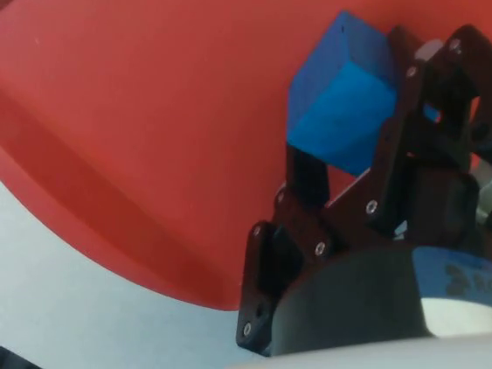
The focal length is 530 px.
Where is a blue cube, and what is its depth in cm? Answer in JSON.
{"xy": [336, 99], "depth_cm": 21.2}
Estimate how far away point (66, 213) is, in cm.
31.1
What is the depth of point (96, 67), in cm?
27.7
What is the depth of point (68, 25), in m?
0.261
